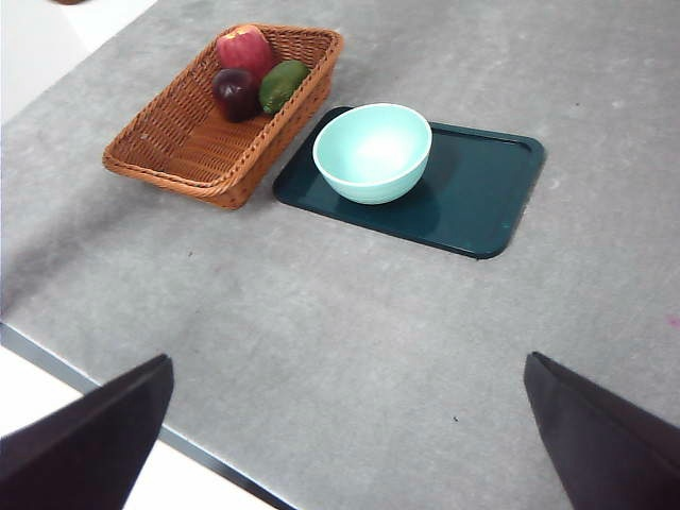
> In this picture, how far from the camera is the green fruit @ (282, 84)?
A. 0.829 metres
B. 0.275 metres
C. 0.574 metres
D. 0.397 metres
C.
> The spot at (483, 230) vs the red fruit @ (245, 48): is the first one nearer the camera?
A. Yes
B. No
A.
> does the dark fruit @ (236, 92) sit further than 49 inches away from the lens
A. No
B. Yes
A.
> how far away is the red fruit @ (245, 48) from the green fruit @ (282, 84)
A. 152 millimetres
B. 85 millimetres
B.
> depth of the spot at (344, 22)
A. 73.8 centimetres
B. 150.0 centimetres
A.
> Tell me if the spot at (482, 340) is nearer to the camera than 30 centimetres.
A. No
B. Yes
A.
